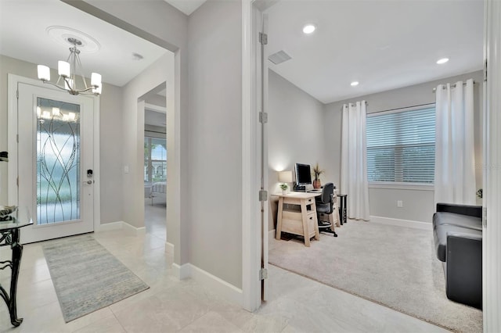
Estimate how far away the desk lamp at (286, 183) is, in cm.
350.4
